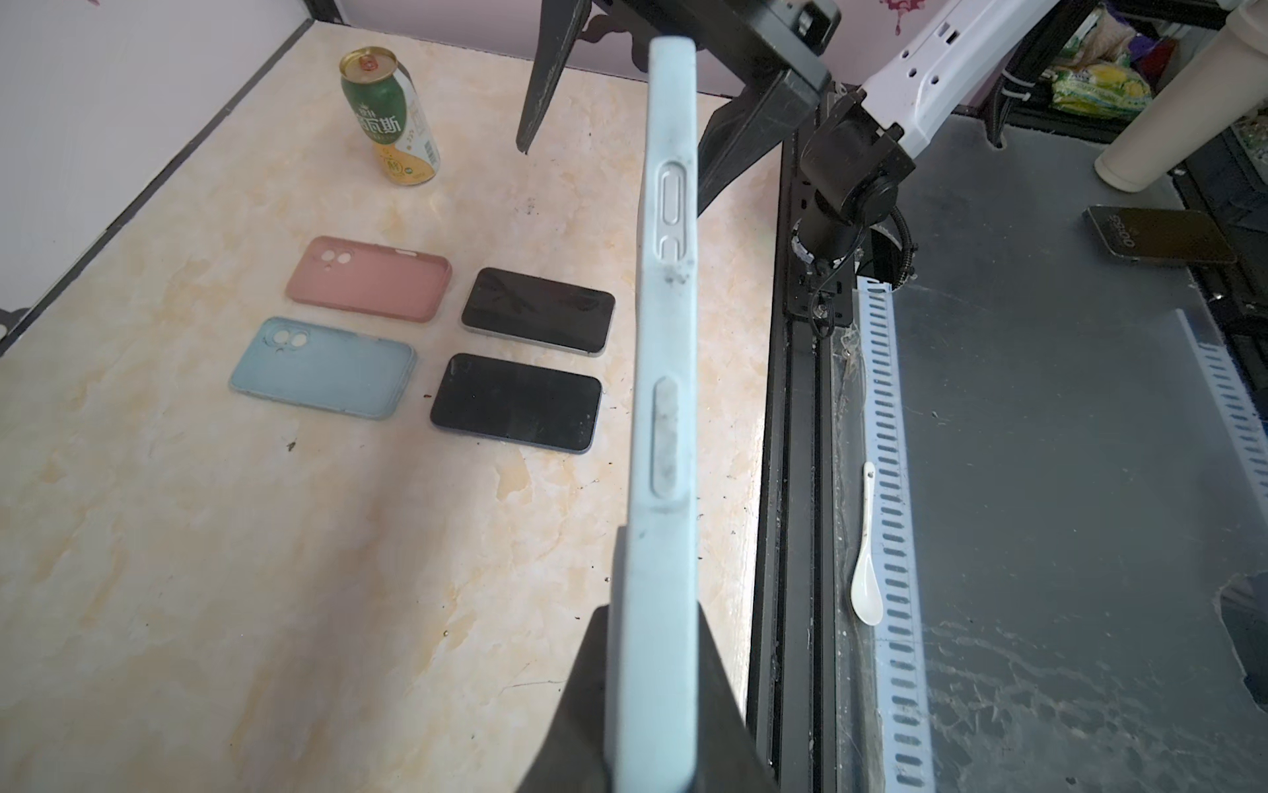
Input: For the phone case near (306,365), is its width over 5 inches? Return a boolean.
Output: False
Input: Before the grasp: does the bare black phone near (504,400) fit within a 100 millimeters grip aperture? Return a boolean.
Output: True
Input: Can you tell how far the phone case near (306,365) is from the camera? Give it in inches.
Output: 16.4 inches.
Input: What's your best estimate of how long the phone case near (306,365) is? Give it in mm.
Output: 155 millimeters.
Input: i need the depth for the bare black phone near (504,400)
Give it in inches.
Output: 16.0 inches.
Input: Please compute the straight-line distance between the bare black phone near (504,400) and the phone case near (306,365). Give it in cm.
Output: 19.2 centimeters.
